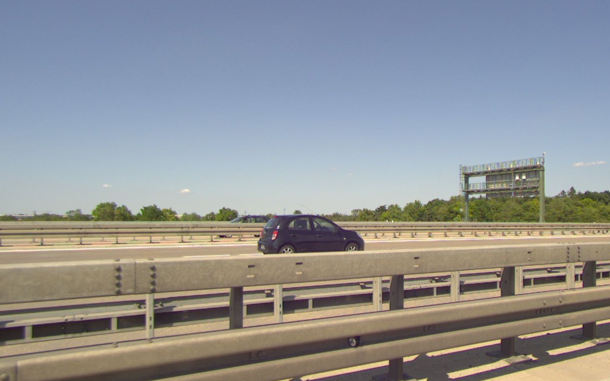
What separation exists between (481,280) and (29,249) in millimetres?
15595

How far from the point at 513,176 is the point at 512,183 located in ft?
4.56

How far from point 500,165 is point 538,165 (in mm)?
6172

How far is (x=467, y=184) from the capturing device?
73.0m

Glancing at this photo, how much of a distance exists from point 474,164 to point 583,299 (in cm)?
7190

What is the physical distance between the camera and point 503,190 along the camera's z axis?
219 ft

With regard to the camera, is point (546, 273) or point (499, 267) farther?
point (546, 273)

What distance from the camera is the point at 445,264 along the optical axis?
3.43 m

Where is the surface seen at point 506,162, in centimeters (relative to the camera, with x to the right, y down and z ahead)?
(3202, -424, 6601)

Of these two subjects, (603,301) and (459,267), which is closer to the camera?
(459,267)

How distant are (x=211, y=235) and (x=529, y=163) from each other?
198 ft

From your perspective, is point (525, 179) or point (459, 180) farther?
point (459, 180)

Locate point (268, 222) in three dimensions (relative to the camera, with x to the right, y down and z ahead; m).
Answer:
(-1.25, 1.08, 15.00)

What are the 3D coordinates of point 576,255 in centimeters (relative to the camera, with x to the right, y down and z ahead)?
(278, 64, 418)

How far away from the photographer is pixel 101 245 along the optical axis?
17.6 meters

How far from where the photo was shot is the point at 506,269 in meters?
3.95

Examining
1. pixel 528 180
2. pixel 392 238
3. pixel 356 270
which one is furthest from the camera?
pixel 528 180

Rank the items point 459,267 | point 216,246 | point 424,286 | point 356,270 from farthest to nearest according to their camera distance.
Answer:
point 216,246
point 424,286
point 459,267
point 356,270

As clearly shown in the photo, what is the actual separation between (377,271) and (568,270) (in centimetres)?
558

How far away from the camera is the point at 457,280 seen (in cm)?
599

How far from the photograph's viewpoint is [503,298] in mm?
8224

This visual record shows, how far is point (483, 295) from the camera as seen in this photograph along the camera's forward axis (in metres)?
8.53

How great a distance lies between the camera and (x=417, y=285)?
19.3ft
